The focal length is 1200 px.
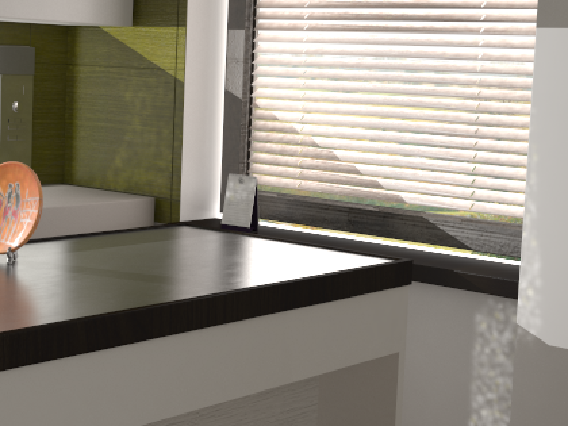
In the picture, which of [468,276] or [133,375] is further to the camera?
[468,276]

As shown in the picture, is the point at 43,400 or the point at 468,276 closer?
the point at 43,400

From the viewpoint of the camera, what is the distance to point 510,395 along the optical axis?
123 inches

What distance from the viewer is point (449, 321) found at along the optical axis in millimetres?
3225

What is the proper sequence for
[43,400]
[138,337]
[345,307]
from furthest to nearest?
[345,307]
[138,337]
[43,400]

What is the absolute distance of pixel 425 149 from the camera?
137 inches

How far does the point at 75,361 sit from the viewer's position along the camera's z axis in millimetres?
1820

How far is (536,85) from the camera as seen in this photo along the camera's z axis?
2.90 metres

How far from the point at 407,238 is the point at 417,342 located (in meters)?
0.33

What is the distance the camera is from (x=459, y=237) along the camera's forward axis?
336 cm

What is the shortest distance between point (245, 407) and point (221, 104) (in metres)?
1.61

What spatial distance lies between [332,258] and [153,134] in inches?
58.1

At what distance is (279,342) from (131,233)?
2.18ft

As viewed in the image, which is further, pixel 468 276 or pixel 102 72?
pixel 102 72

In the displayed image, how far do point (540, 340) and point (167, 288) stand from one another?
1181 mm

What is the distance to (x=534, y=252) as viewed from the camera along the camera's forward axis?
2931 mm

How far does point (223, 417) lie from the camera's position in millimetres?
2439

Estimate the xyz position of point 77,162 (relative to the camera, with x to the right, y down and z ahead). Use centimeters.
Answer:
(-71, -17, 410)

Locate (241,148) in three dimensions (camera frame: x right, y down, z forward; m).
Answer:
(-0.14, -0.21, 3.84)

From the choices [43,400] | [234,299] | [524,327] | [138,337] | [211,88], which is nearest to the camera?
[43,400]

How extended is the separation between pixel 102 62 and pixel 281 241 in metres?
1.50

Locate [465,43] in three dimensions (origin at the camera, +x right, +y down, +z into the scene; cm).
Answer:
(50, -47, 335)

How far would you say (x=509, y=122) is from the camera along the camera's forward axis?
3.28 m
